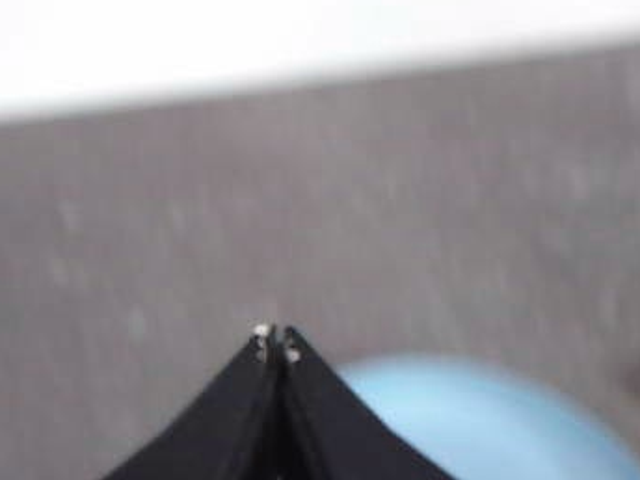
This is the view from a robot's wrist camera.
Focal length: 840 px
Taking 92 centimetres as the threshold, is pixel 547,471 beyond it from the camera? no
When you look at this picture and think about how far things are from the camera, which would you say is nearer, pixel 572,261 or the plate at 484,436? the plate at 484,436
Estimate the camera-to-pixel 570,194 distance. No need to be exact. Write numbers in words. seventy-one centimetres
